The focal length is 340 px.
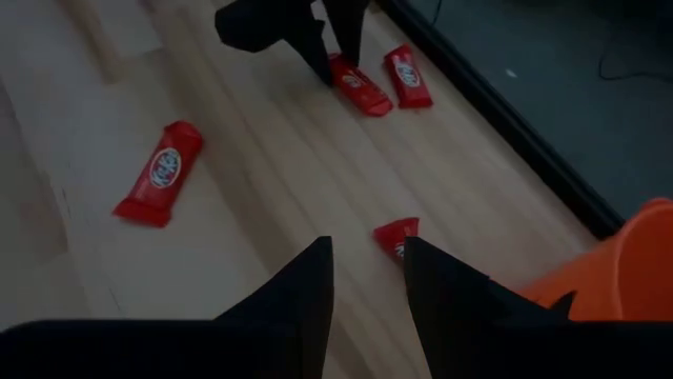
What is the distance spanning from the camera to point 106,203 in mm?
261

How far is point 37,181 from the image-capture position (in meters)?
0.261

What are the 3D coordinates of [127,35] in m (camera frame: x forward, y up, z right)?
(0.339, 0.157, -0.213)

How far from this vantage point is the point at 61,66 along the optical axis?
310 mm

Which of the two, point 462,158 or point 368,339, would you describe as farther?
point 462,158

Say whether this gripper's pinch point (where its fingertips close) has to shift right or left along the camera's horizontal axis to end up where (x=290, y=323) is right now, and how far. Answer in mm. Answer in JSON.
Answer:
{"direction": "left", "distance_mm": 19}

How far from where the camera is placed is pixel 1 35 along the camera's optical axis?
0.315 metres

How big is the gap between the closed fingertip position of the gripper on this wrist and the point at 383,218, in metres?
0.186

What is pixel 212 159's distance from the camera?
0.961ft

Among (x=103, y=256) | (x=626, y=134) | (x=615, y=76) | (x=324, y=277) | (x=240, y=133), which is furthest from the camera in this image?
(x=615, y=76)

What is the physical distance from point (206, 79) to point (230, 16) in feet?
0.357

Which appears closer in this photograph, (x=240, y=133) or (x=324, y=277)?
(x=324, y=277)

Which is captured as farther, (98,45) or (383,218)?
(98,45)

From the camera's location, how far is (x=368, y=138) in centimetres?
32.9

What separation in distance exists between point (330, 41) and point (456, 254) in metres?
0.261

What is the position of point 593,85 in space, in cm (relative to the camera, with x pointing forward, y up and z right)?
(169.6, 53.4, 126.8)

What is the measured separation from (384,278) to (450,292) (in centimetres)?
20.4

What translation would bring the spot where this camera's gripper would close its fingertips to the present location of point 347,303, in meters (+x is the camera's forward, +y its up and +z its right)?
(0.147, -0.065, -0.005)

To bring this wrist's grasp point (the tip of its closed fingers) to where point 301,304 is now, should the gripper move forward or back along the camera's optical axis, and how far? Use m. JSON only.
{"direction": "back", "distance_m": 0.046}

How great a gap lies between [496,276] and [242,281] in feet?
0.676

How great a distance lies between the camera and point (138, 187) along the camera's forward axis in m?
0.261

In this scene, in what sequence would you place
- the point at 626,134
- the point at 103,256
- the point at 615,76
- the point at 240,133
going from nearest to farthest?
the point at 103,256 → the point at 240,133 → the point at 626,134 → the point at 615,76

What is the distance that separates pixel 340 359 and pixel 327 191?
0.132 metres

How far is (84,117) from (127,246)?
129 millimetres

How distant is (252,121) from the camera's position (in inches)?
12.46

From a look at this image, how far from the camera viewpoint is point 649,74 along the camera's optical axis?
180.1 cm

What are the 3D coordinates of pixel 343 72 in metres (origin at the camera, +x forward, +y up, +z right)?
(0.348, 0.122, 0.003)
